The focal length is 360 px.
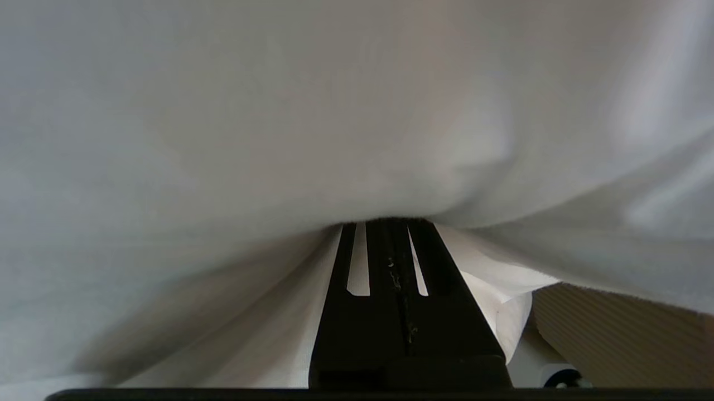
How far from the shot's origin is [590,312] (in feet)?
1.52

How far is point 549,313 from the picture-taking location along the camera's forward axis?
0.56 m

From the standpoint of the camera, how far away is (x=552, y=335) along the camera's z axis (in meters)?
0.56

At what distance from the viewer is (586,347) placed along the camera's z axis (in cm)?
48.9

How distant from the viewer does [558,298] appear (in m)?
0.53

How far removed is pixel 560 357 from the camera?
58.0cm
